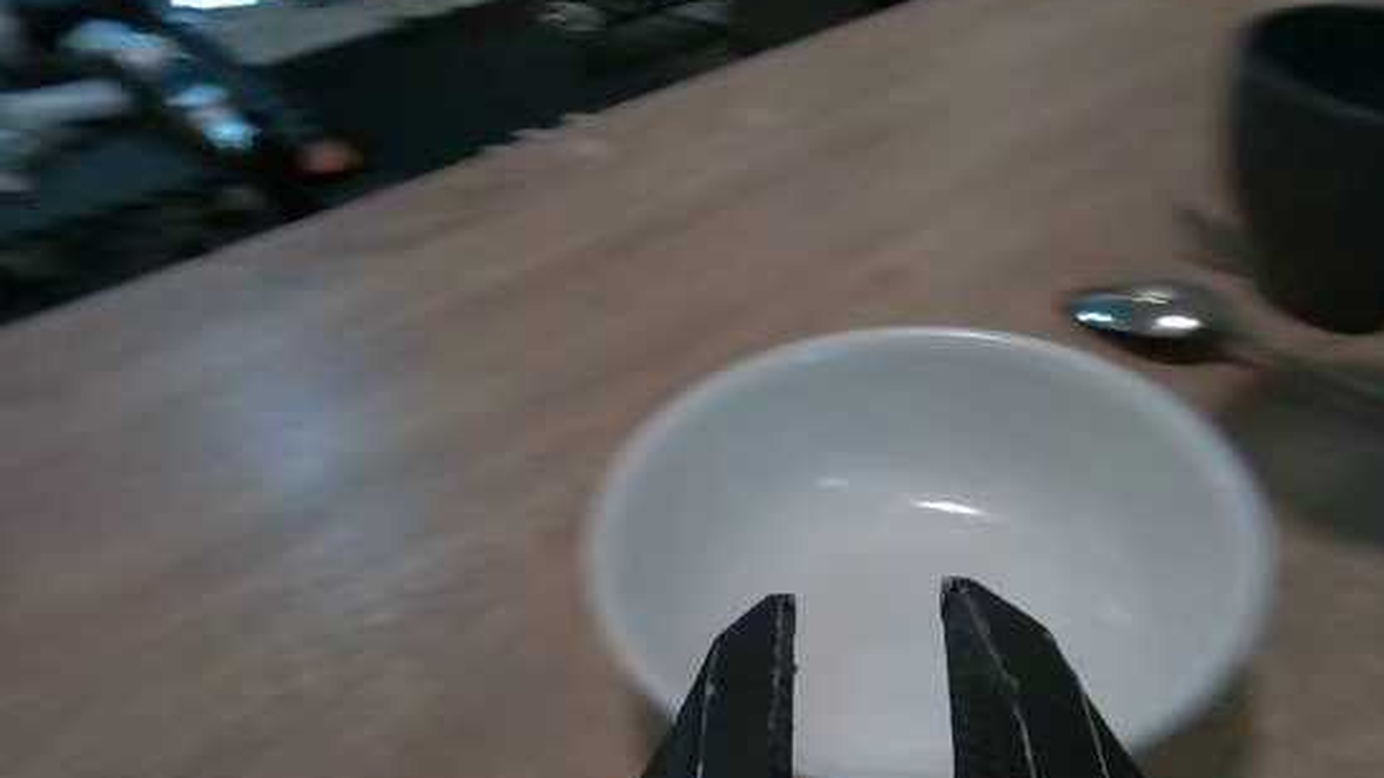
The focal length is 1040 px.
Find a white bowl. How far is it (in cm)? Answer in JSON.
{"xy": [713, 503], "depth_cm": 27.7}
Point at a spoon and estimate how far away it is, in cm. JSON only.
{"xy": [1180, 317], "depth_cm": 36.4}
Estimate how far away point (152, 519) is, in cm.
34.7
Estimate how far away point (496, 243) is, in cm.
48.8
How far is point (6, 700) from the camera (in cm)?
28.8
